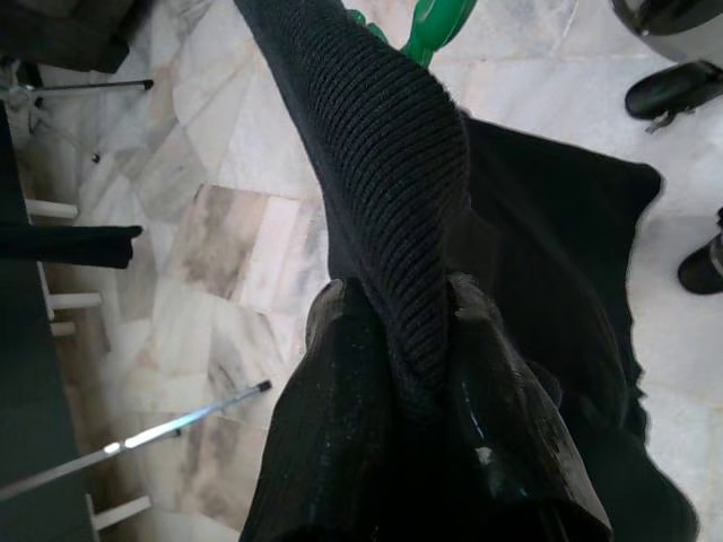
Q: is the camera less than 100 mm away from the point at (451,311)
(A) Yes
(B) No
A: A
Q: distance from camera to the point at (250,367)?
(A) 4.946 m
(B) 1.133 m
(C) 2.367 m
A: B
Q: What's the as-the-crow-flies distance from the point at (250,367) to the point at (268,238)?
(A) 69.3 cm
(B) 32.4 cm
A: B
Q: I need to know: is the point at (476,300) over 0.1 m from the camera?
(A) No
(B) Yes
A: A
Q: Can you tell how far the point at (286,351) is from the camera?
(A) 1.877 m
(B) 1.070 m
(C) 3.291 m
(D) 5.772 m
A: B
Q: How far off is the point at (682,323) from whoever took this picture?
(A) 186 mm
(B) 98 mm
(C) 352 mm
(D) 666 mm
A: D
